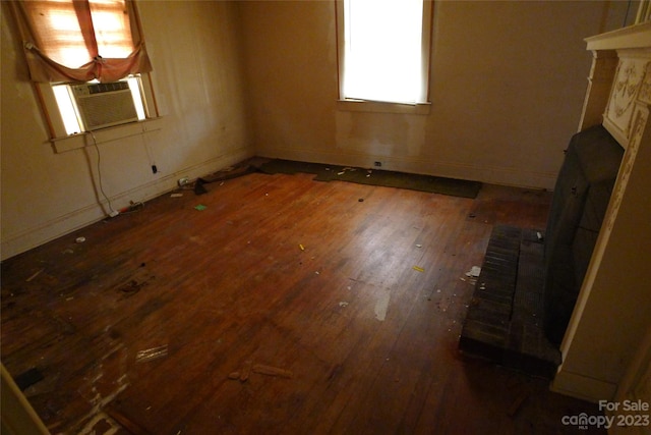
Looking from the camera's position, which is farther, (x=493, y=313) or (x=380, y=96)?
(x=380, y=96)

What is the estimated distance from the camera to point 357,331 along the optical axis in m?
2.14

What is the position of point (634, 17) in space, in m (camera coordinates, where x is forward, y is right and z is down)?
(3.05, 2.55, -1.65)

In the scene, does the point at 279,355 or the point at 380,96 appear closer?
the point at 279,355

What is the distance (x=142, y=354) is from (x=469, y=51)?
396cm

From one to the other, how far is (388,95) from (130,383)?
12.5 ft

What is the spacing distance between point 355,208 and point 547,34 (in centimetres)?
243

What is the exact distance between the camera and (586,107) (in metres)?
2.30

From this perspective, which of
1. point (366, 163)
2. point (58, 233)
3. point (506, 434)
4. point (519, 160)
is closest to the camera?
point (506, 434)

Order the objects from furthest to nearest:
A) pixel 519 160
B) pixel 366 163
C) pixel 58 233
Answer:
pixel 366 163 > pixel 519 160 > pixel 58 233

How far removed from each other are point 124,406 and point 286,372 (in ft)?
2.55

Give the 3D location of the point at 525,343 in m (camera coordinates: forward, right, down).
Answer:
(1.81, 0.98, 0.62)

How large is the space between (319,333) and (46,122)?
2946 mm

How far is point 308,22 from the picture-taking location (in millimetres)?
4461

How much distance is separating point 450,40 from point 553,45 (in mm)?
963

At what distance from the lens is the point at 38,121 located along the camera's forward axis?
3088 millimetres

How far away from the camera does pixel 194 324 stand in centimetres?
225

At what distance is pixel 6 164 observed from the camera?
2.94 m

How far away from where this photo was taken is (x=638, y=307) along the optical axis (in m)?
1.43

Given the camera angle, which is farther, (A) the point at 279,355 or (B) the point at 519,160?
(B) the point at 519,160

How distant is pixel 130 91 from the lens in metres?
3.75

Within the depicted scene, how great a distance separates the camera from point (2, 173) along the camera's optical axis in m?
2.92

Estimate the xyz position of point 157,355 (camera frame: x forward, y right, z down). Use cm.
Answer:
(204, -93, 76)
